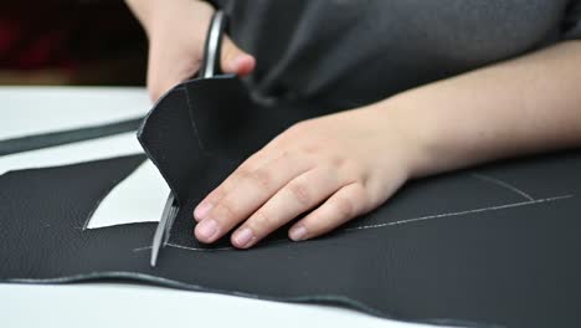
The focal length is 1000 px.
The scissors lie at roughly 27.2 inches from the camera.
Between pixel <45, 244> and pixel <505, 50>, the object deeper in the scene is pixel <505, 50>.
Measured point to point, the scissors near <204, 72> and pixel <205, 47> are 0.7 inches apart.
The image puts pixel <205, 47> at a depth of 27.3 inches.
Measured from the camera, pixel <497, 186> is 24.0 inches away.
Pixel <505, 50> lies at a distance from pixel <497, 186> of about 4.2 inches.
